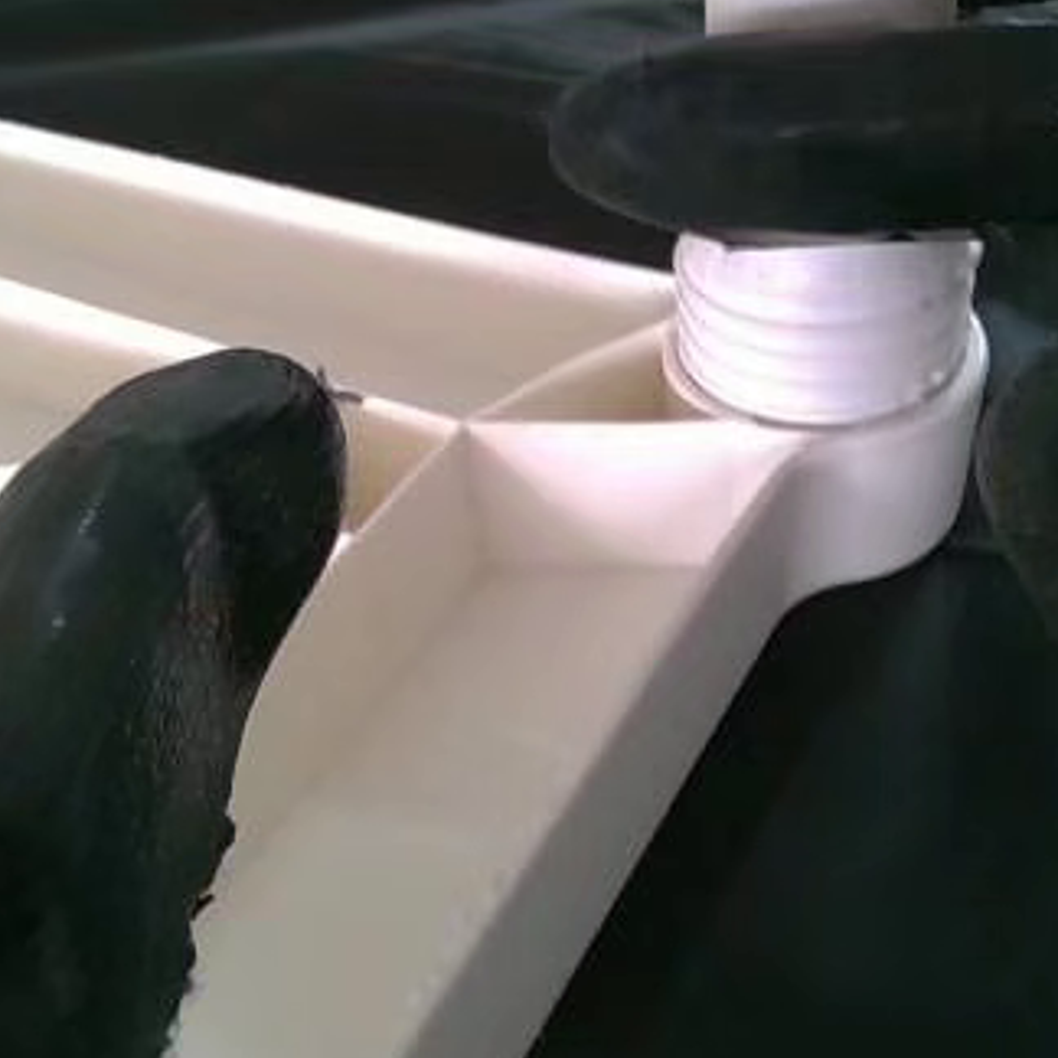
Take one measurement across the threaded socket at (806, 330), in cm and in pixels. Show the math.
Physical size ~ 4.8 cm
Opposite edges: (671, 329), (971, 332)
Size in pixels = sqrt((971 - 671)**2 + (332 - 329)**2) = 300 px
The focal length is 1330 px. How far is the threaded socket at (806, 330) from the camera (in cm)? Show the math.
Distance = focal length * physical size / size in pixels = 1330 * 4.8 / 300 = 21.3 cm
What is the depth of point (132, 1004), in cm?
6.6
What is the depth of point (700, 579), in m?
0.201
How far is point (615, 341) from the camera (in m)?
0.240
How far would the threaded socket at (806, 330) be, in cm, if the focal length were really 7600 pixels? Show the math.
Distance = focal length * physical size / size in pixels = 7600 * 4.8 / 300 = 121.6 cm
